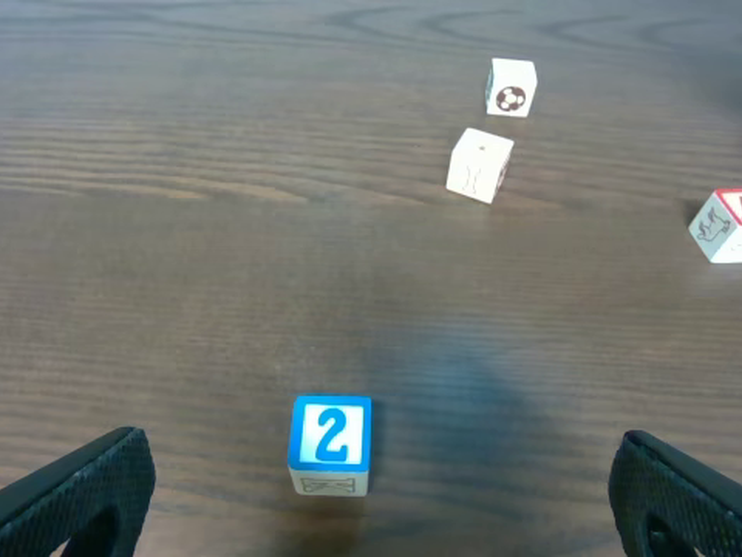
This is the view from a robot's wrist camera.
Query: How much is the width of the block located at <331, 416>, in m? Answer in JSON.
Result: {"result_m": 0.029}
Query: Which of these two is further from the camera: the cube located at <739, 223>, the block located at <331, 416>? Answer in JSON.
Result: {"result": "cube"}
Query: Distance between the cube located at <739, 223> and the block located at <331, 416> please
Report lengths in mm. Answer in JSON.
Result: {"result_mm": 239}
